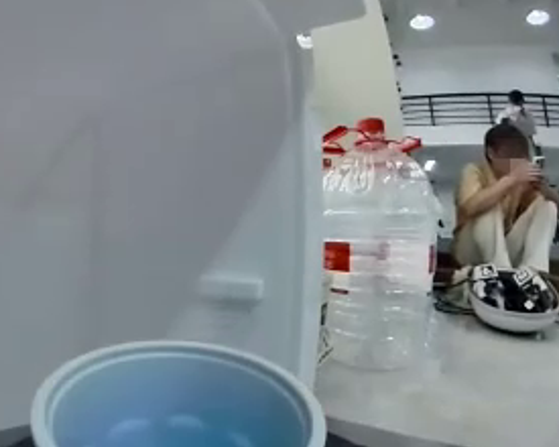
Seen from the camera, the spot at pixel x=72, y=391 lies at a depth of 64 millimeters.
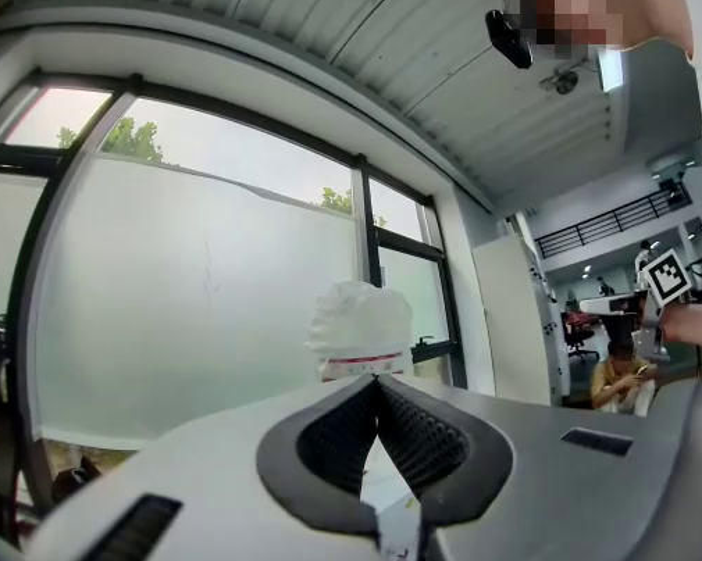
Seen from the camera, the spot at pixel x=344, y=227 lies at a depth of 1331 millimeters.
